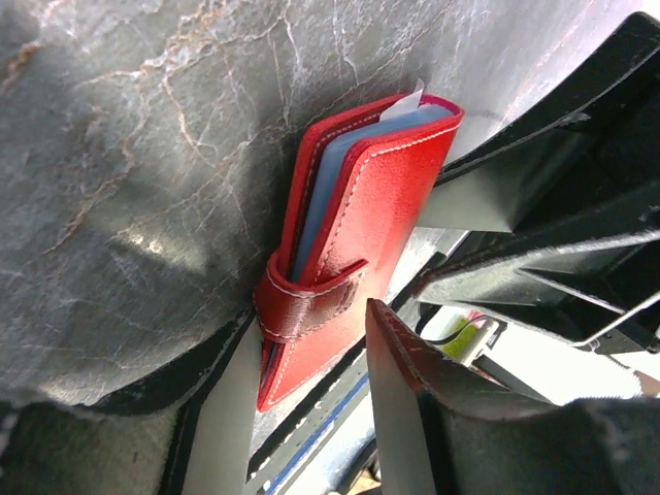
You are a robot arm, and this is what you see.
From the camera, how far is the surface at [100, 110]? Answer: approx. 2.8 in
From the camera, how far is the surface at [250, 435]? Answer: approx. 4.6 in
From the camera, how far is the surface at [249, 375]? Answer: approx. 4.5 in
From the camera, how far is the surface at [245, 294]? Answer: approx. 5.5 in
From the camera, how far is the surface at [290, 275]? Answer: approx. 5.1 in
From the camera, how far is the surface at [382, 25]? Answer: approx. 4.7 in
